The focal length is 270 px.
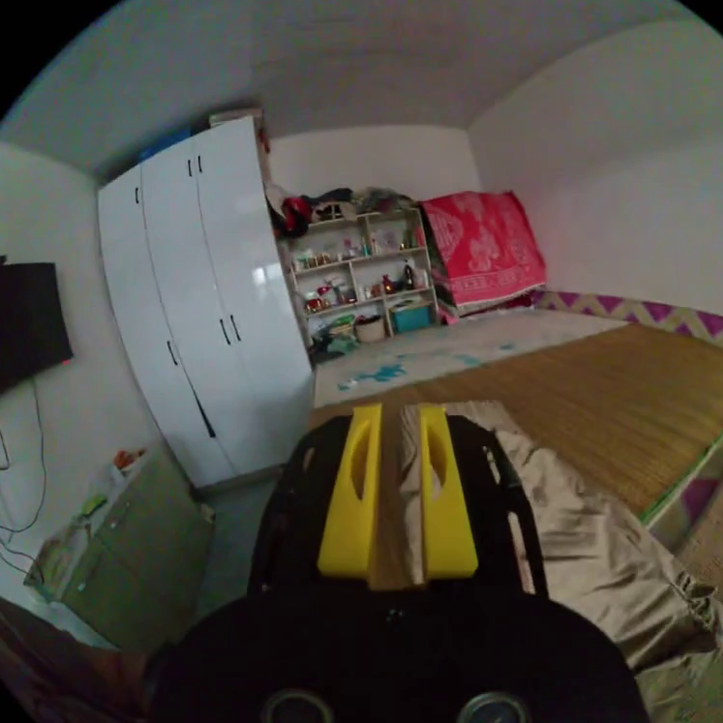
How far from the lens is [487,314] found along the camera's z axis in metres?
2.13

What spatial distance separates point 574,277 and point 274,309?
225.9cm

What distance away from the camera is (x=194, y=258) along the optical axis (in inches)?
69.38

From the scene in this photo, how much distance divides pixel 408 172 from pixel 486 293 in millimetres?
1452

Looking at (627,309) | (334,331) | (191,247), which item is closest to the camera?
(627,309)

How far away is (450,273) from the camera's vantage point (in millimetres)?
2075

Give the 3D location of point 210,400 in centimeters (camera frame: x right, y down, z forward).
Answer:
(-119.4, 26.0, 198.0)

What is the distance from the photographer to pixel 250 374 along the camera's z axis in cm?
199.5

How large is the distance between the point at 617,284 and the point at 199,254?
2.88m

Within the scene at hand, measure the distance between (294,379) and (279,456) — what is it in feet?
2.20

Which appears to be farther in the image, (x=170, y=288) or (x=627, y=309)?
(x=170, y=288)

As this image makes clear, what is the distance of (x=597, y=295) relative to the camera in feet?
4.80

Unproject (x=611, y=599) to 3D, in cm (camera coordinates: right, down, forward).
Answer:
(32.3, 30.4, 15.9)

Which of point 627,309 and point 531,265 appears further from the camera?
point 531,265

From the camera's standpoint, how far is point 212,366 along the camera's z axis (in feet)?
6.36

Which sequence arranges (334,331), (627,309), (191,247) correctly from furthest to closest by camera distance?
1. (334,331)
2. (191,247)
3. (627,309)

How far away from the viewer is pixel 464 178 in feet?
7.85

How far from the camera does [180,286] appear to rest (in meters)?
1.79

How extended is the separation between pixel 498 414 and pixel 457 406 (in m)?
0.14

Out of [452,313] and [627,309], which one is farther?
[452,313]

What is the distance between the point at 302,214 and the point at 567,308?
2.31 m

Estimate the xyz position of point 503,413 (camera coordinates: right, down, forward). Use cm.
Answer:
(42.5, 14.8, 73.1)

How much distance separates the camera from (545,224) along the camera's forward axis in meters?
1.78
